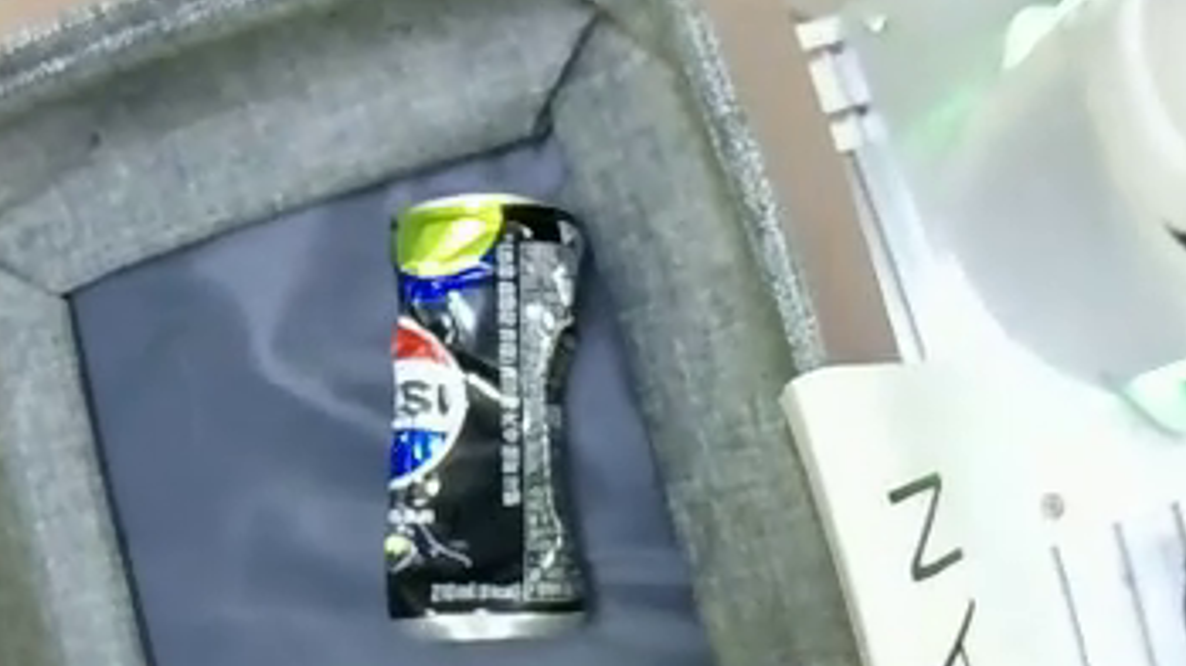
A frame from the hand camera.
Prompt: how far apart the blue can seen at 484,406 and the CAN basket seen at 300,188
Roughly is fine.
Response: 10 cm or so.

